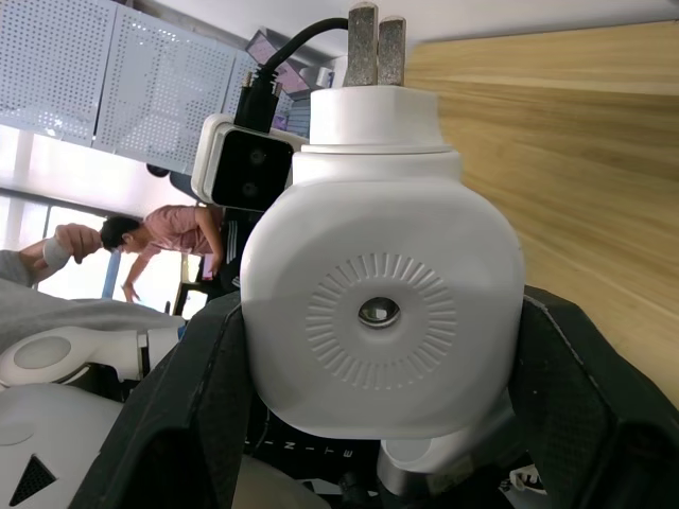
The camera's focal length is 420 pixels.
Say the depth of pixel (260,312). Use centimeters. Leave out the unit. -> 8.2
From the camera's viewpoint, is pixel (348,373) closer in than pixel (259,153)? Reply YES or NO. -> YES
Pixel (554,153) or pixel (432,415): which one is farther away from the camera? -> pixel (554,153)
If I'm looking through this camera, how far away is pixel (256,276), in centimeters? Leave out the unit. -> 7.9
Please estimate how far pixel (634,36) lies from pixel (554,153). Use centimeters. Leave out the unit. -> 10.6
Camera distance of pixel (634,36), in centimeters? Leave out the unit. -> 33.2
